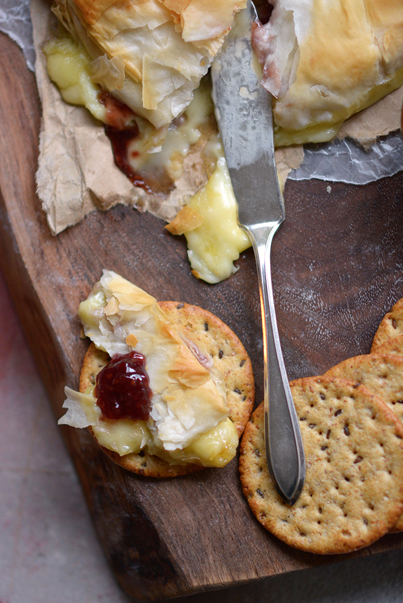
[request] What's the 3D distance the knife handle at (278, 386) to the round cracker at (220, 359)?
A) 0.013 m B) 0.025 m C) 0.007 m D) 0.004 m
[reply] B) 0.025 m
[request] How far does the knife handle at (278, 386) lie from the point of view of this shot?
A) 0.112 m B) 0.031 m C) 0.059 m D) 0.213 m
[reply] D) 0.213 m
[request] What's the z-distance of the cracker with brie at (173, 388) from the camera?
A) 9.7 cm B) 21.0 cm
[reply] B) 21.0 cm
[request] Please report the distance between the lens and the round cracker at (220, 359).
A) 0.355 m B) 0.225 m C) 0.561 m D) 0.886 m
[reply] B) 0.225 m
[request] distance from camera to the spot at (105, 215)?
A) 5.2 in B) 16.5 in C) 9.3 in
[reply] C) 9.3 in
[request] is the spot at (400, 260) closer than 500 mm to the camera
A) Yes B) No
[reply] A) Yes
